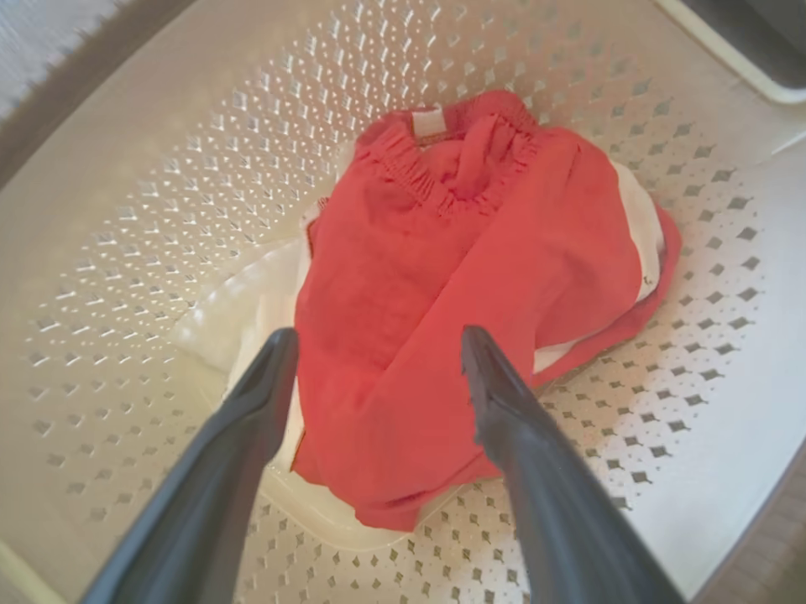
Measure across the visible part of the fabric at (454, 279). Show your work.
Physical size ≈ 18.0 cm
Edges: (305, 433), (588, 142)
Size in the image = √((588 − 305)² + (433 − 142)²) = 406 px
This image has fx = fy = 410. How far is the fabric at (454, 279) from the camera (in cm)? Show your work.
Distance from the camera = focal length × physical size ÷ size in the image = 410 × 18.0 ÷ 406 = 18.2 cm
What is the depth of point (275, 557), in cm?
21.3
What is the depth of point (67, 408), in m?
0.165
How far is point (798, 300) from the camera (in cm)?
14.1
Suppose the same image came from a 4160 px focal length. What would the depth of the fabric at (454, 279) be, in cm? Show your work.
Distance from the camera = focal length × physical size ÷ size in the image = 4160 × 18.0 ÷ 406 = 184.4 cm
